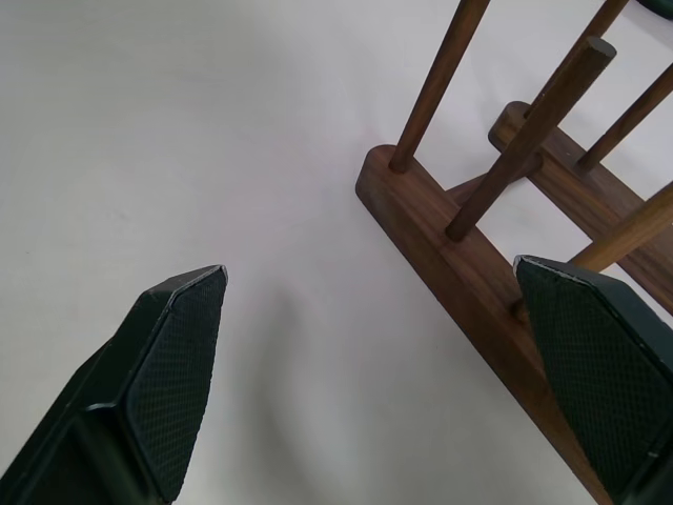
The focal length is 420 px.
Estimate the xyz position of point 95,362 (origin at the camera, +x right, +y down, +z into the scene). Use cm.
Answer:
(-3.5, 1.7, 6.1)

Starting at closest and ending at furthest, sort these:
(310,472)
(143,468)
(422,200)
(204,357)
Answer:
1. (143,468)
2. (204,357)
3. (310,472)
4. (422,200)

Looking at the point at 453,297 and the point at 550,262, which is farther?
the point at 453,297

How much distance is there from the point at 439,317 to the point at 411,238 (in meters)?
0.033

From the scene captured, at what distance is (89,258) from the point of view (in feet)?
0.474

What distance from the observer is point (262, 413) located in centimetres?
12.7

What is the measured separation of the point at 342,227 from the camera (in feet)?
0.581

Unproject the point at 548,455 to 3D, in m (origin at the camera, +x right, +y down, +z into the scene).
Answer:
(0.073, 0.068, 0.138)

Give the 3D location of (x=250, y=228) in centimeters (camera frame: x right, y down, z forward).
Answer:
(-3.2, -0.9, 16.5)

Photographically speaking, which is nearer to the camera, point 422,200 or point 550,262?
point 550,262

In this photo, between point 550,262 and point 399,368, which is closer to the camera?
point 550,262

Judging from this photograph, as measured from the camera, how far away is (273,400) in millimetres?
130

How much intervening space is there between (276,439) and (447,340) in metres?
0.073

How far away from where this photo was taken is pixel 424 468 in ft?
0.420

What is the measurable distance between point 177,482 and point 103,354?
27mm

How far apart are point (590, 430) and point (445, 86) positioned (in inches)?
4.54

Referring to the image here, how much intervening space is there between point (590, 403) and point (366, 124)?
16.9 centimetres

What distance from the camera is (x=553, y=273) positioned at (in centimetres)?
8.7

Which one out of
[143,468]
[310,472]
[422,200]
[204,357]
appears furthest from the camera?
[422,200]

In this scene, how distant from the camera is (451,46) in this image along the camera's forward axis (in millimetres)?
134

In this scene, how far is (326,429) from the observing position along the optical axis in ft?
0.422

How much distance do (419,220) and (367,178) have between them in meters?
0.031

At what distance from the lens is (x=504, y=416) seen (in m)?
0.144
